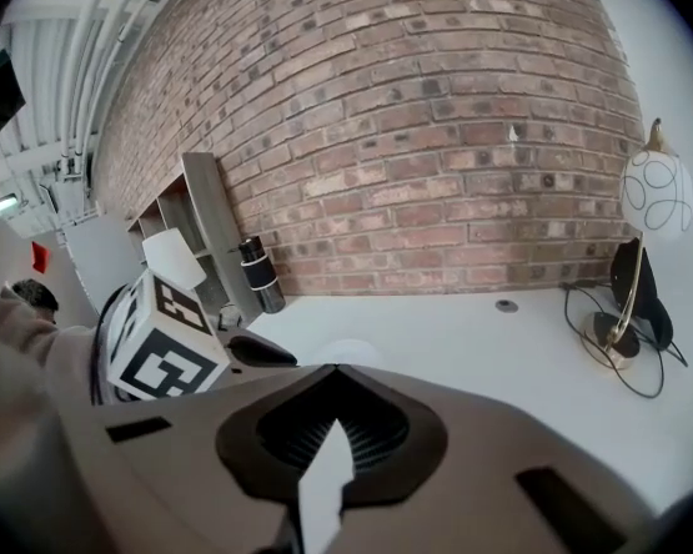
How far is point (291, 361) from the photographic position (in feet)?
0.738

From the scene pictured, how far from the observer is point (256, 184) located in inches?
20.44

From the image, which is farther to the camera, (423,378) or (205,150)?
(205,150)

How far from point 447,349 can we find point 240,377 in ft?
1.175

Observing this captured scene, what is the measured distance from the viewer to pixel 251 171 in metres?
0.503

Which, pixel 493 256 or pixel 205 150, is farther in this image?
pixel 205 150

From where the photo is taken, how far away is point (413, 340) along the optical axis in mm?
386

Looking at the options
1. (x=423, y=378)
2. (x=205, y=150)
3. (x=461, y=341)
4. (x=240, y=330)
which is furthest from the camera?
(x=205, y=150)

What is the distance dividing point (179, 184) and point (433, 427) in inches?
32.59

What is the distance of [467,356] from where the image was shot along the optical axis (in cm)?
31.3

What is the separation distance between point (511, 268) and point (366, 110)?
0.534 metres

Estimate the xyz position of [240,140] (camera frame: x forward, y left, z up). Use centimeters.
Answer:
(46.1, 32.8, 42.8)

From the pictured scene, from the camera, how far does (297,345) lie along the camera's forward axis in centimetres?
44.5

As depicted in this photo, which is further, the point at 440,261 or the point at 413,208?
the point at 440,261

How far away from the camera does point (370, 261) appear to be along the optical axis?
20.83 inches

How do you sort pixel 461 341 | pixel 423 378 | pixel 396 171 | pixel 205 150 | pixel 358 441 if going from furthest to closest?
pixel 205 150 > pixel 396 171 > pixel 461 341 > pixel 423 378 > pixel 358 441

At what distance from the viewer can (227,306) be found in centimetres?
75.9

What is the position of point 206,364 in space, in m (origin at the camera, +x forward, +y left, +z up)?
(0.102, 0.093, -0.060)

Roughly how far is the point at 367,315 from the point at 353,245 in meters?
0.195

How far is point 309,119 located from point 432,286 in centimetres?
55.4

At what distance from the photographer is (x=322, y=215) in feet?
1.668

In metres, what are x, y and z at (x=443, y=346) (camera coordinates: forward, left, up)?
(0.350, -0.197, -0.140)

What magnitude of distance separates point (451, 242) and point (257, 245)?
20.96 inches
